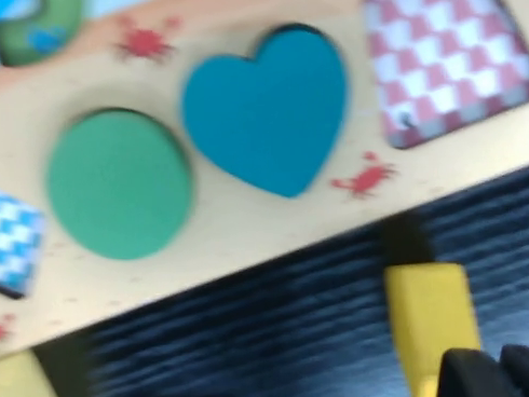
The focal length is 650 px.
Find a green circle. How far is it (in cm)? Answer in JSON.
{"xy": [118, 185], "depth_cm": 14.7}
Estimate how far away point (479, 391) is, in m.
0.096
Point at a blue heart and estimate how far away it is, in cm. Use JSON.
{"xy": [268, 107], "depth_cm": 13.9}
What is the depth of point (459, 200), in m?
0.154
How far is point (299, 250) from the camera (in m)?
0.161
